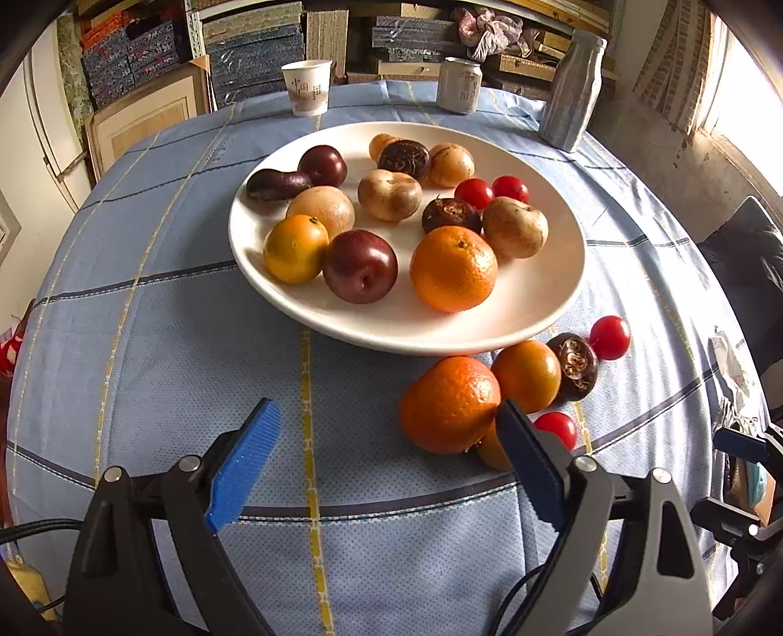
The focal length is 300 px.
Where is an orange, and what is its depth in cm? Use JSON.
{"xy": [447, 409], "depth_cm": 11.2}
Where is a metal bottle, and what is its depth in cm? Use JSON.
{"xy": [569, 106], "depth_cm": 29.3}
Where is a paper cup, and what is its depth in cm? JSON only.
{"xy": [306, 78], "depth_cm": 29.5}
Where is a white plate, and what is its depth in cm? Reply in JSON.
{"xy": [534, 290], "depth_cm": 17.7}
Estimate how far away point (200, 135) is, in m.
0.340
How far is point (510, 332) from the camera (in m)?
0.137
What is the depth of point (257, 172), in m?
0.175
